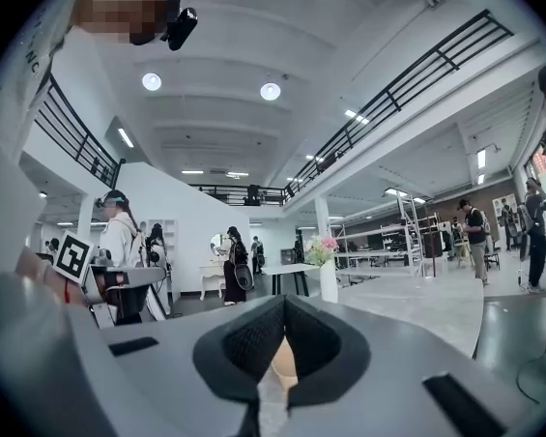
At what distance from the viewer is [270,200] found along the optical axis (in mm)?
6272

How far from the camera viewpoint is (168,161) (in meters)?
6.74

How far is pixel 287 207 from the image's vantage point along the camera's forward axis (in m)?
5.56

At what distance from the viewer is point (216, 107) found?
4528 millimetres

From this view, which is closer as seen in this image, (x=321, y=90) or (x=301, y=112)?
(x=321, y=90)

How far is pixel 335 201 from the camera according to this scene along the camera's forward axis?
15.411 ft

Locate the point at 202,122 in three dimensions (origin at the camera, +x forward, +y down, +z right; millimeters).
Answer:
(5009, -3801, -2835)

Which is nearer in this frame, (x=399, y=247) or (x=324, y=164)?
(x=399, y=247)

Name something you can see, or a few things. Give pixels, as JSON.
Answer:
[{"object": "container", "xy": [284, 362]}]

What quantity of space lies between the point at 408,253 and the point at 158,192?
5.42 m

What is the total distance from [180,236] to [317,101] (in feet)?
17.99

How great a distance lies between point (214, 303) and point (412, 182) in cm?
592.2

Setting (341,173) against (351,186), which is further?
(351,186)

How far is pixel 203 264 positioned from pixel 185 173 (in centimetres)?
680.0

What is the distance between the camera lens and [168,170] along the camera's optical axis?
733.1 centimetres

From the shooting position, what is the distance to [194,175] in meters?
8.10

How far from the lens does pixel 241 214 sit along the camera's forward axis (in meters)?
4.08

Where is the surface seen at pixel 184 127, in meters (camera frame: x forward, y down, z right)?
(5.037, -3.726, -3.669)
